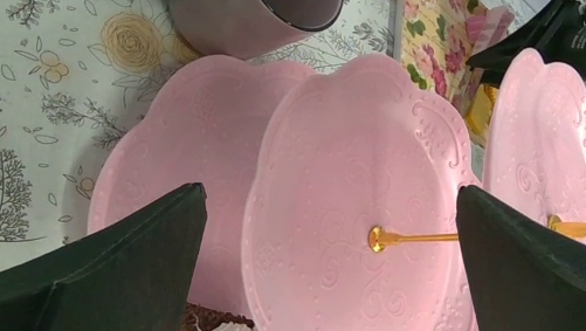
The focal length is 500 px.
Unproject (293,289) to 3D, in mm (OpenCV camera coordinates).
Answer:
(1, 56, 233)

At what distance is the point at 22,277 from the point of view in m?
0.085

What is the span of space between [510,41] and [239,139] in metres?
0.352

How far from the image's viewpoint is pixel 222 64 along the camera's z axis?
330 millimetres

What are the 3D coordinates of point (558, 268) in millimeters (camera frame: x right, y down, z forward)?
(45, 17, 82)

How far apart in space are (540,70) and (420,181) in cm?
11.0

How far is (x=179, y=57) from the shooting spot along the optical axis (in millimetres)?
336

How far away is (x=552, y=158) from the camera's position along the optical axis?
213mm

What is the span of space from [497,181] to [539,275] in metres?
0.085

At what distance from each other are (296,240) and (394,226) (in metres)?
0.071

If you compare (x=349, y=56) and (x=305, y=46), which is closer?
(x=305, y=46)

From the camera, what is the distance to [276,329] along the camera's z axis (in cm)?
22.0

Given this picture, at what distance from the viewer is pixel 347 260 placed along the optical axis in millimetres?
260

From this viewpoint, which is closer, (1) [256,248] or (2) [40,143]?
(1) [256,248]

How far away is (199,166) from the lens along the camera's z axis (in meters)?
0.324

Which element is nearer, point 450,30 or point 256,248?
point 256,248

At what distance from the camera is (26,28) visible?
27.7 centimetres

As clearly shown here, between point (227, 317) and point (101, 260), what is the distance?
0.211 metres

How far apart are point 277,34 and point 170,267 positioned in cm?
20.8

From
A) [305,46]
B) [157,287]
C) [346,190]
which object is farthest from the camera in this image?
[305,46]

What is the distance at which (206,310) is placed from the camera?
0.936ft

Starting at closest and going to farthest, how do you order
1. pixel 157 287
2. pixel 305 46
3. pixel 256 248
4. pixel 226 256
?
1. pixel 157 287
2. pixel 256 248
3. pixel 226 256
4. pixel 305 46

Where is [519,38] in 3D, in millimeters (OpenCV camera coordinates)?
(249, -140, 522)
